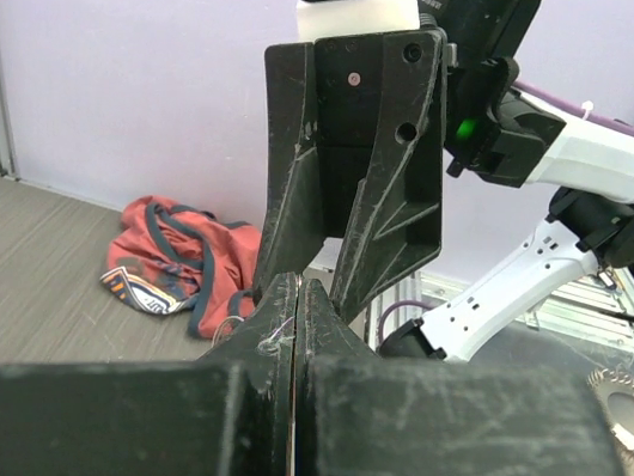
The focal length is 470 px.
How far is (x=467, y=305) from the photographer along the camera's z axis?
1.765 feet

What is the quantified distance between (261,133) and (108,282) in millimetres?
333

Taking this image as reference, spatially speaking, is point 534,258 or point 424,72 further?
point 534,258

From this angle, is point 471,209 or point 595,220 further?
point 471,209

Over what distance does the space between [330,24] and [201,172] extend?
64.1 centimetres

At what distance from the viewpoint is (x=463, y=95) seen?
0.29 meters

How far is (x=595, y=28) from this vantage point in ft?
2.02

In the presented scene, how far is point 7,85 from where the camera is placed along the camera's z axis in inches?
30.49

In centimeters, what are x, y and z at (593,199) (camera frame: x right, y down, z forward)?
(27.2, -3.8, 46.6)

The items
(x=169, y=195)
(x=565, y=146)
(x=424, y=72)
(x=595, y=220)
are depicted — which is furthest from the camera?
(x=169, y=195)

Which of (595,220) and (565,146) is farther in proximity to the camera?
(595,220)

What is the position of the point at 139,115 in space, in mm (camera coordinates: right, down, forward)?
(-300, -207, 775)

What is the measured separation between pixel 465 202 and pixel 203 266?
0.45 metres

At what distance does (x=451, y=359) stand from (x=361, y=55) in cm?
40.7

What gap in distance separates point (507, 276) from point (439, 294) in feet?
1.12

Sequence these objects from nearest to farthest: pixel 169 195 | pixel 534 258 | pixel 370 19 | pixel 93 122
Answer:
pixel 370 19 → pixel 534 258 → pixel 93 122 → pixel 169 195

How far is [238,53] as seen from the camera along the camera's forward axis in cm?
69.5

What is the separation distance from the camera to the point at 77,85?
758 mm

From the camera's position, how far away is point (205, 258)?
0.71 meters

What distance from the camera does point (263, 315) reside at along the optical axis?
0.11 meters

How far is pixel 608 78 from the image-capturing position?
2.123 feet

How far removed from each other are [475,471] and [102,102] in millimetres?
864

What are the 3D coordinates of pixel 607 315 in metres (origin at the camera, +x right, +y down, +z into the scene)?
(0.565, 0.150, 0.927)
